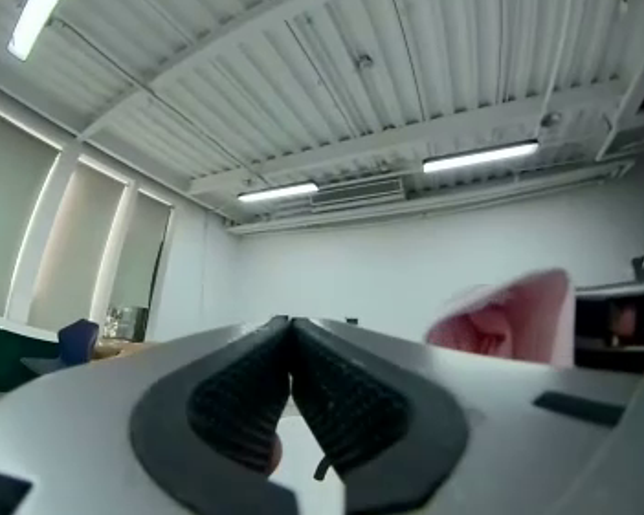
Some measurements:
estimated 3D distance, the spot at pixel [90, 290] to the spot at pixel [448, 81] = 4.51 m
the spot at pixel [439, 284] observed depth = 3.73 m
the spot at pixel [261, 262] distance from viewpoint = 4.96 m
the spot at pixel [107, 70] to the spot at pixel [439, 284] straight line = 4.53 m
distance camera to the spot at pixel [503, 237] = 3.46 m
farther from viewpoint the spot at pixel [90, 290] vs the spot at pixel [448, 81] = the spot at pixel [90, 290]
the spot at pixel [402, 277] depth (from camera) = 3.95 m
